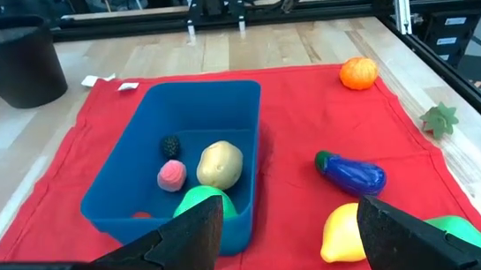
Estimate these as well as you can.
If a pointer landed on the purple eggplant located at 356,176 when it was meant for the tan potato located at 220,167, which direction would correct it, left or right?
left
If I nudge the tan potato located at 220,167 closer to the purple eggplant located at 356,176, which way does it travel in the photo, left or right?
right
